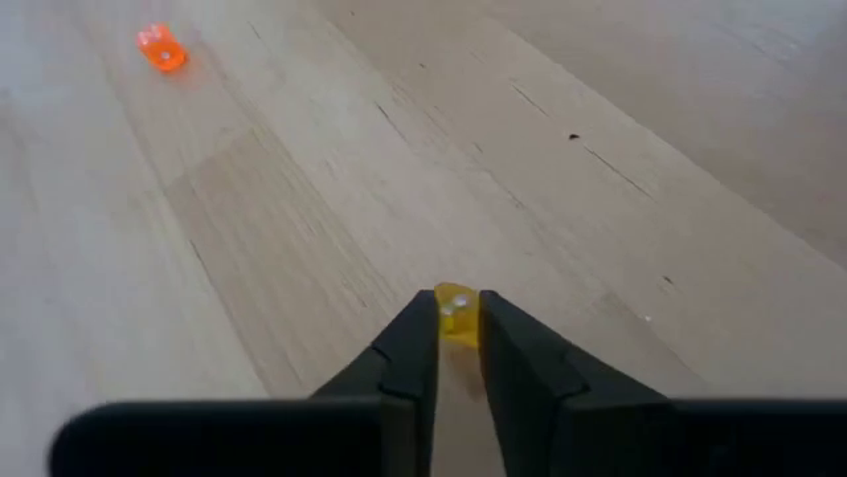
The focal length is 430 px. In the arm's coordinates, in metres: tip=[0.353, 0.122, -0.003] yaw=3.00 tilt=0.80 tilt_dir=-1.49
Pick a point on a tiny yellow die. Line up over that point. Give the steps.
Tiny yellow die: pixel (454, 308)
Going straight down, the gripper lands at: (465, 311)
Error right in the picture ~ -0.003 m
Error up in the picture ~ 0.002 m
Picture right, in the arm's axes = (cos(yaw), sin(yaw)) = (cos(3.00), sin(3.00)) = (-0.990, 0.141)
Picture up, in the arm's axes = (-sin(yaw), cos(yaw)) = (-0.141, -0.990)
Move = error right * picture right + error up * picture up = -0.003 * (-0.990, 0.141) + 0.002 * (-0.141, -0.990) = (0.003, -0.002) m
Target = tip + move = (0.353, 0.122) + (0.003, -0.002) = (0.356, 0.120) m
Distance to move = sqrt(0.003**2 + (-0.002)**2) = 0.004 m
Lined up before the move (within 0.02 m)? 0.004 < 0.02, so yes
